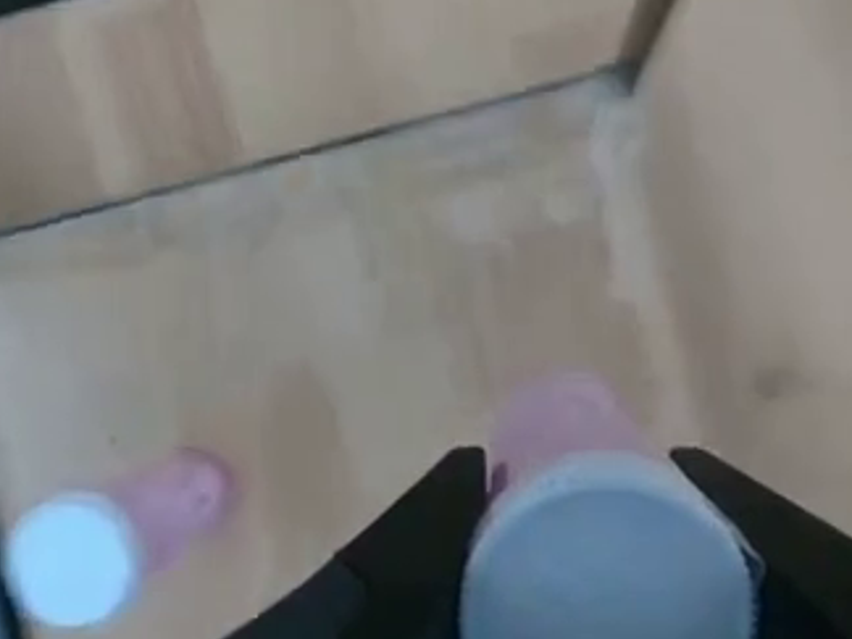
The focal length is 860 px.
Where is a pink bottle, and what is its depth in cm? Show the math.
Location: (595, 585)
Edges: (466, 564), (745, 564)
Span in the image = 745 - 466 = 279 px
Physical span ≈ 2.4 cm
Distance from the camera = focal length × physical span / span in the image = 860 × 2.4 / 279 = 7.4 cm
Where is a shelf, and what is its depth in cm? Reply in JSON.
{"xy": [327, 280], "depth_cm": 23.2}
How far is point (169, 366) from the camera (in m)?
0.24
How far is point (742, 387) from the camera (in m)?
0.27
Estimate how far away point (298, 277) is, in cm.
23.2
